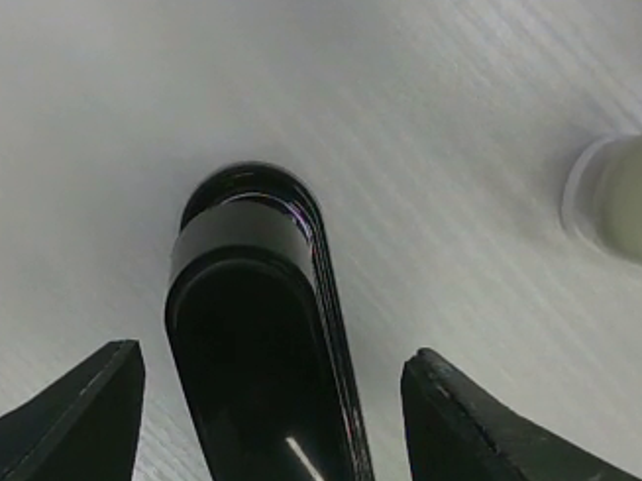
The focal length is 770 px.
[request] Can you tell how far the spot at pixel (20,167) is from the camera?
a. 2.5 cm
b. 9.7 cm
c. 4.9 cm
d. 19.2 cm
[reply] d.
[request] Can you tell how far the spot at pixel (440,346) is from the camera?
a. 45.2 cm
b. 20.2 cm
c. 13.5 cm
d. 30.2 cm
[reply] b.
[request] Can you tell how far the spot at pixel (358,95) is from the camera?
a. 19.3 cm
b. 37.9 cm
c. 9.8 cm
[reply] a.
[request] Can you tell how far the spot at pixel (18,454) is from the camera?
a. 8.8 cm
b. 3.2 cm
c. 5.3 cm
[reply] a.
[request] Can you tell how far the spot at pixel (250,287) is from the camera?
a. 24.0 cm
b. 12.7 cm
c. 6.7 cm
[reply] b.
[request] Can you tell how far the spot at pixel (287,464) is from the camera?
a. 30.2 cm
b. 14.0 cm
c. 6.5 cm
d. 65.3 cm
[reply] b.
